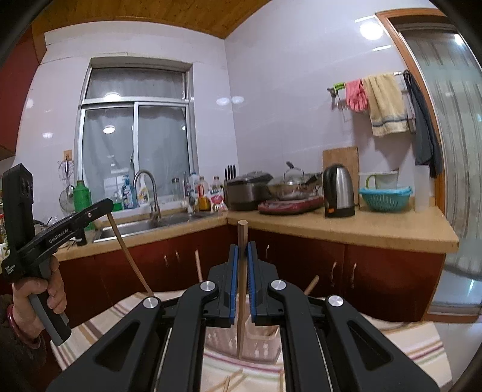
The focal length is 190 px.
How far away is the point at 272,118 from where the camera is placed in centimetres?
141.5

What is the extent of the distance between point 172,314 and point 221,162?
1.74 m

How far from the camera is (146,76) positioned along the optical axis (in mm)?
1390

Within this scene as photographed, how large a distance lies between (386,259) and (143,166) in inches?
68.25

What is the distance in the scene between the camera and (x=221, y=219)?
1.08 m

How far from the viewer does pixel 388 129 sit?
0.66 metres

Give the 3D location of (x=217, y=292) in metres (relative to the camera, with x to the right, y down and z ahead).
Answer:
(-0.011, 0.041, 0.078)

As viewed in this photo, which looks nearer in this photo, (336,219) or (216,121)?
(336,219)

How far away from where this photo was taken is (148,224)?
3.431ft

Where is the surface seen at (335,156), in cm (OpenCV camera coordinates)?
(59.0, -29.3, 103.2)

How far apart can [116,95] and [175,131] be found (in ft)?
2.47

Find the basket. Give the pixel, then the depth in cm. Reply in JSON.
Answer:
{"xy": [259, 344], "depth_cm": 27.7}

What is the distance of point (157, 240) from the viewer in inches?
33.12

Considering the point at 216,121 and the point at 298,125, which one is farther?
the point at 216,121

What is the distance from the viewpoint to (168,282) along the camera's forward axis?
0.86 meters

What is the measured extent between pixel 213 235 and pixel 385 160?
1102mm

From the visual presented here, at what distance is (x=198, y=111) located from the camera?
62.08 inches

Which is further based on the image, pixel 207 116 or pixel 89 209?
pixel 207 116
